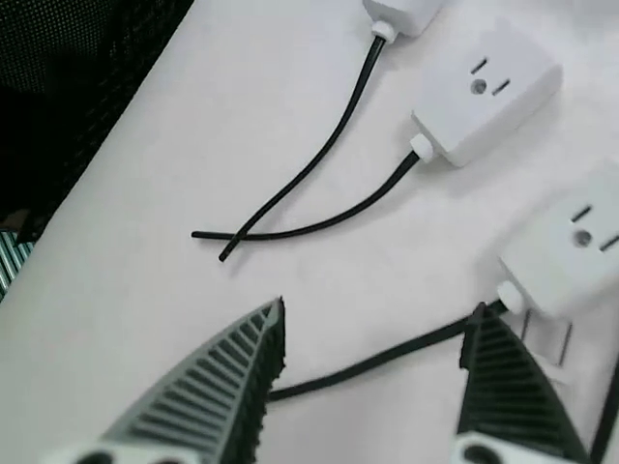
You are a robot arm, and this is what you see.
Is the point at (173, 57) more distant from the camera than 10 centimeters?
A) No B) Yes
B
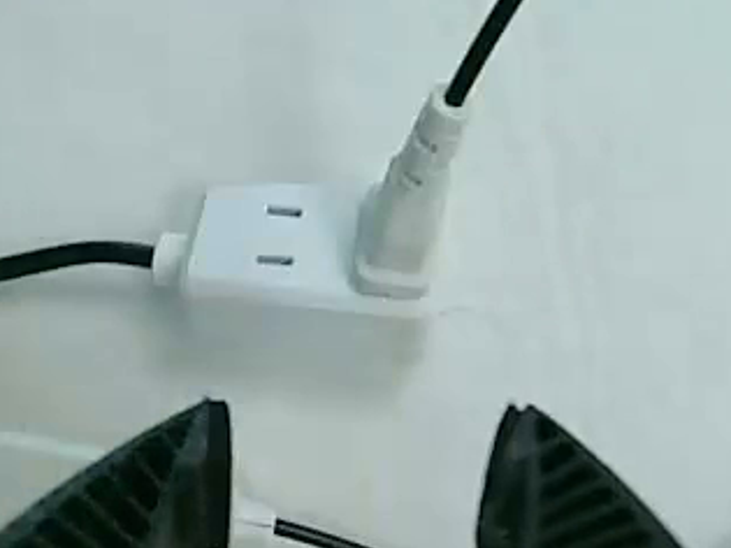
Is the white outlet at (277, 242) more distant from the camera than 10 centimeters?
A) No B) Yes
B
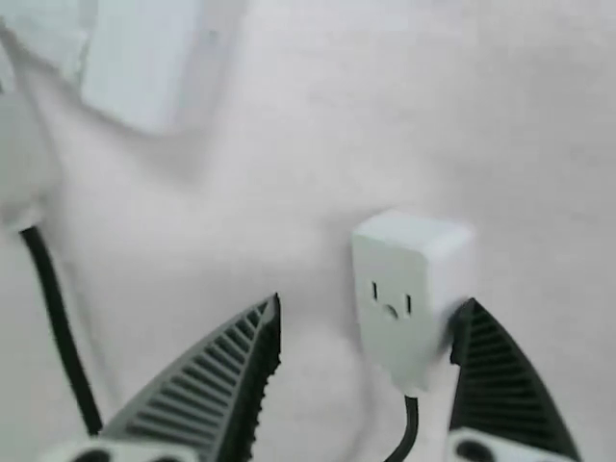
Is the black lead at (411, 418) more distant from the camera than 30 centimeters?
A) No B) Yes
A
